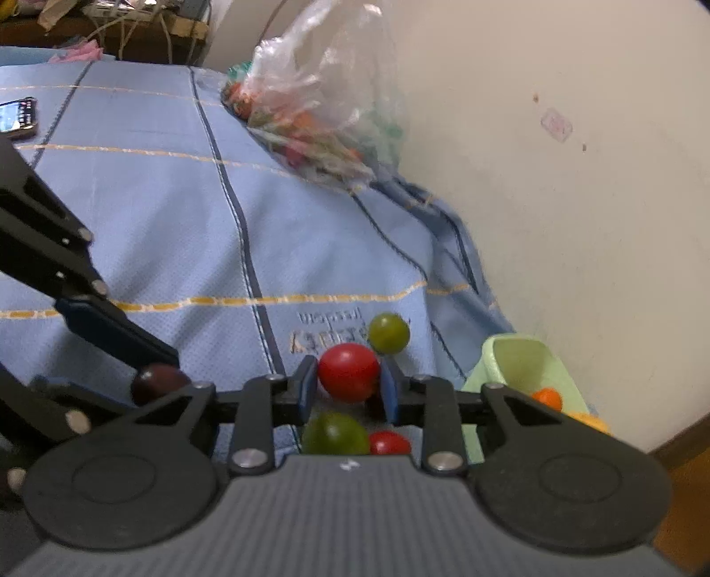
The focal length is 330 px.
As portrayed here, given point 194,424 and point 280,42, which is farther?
point 280,42

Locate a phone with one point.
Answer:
(18,118)

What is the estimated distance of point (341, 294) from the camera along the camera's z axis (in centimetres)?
23.7

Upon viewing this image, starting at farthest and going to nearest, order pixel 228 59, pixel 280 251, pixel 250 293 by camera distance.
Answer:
pixel 228 59 → pixel 280 251 → pixel 250 293

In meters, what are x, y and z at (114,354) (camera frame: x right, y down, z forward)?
(-0.093, 0.027, 0.107)

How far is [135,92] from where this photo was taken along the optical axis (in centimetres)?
27.5

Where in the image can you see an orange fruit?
(548, 398)

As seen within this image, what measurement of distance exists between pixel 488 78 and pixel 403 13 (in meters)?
0.193

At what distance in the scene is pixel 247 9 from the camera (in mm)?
466

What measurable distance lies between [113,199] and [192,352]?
122mm

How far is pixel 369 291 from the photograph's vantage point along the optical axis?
25.7 centimetres

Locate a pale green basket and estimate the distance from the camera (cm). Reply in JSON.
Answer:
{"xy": [519, 360], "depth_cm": 26.8}

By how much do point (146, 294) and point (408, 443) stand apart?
5.94 inches

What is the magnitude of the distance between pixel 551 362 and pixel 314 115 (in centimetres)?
36.6

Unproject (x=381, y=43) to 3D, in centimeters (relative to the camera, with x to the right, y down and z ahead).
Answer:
(3.5, -25.2, 27.5)

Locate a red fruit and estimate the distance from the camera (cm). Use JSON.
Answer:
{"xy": [349, 372], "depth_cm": 13.7}

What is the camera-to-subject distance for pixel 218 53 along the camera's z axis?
1.695 feet

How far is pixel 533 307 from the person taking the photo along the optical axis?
0.324m

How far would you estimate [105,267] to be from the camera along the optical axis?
0.461ft

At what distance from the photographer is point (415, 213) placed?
386mm

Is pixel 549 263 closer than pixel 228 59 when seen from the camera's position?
Yes
